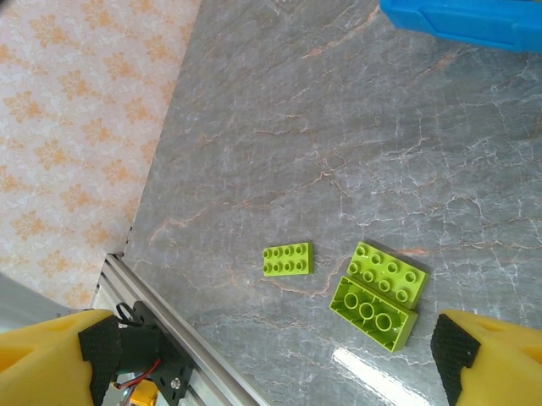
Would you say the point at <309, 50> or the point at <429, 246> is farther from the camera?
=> the point at <309, 50>
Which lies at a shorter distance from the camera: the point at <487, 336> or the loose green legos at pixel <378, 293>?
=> the point at <487, 336>
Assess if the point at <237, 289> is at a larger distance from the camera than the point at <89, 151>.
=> nope
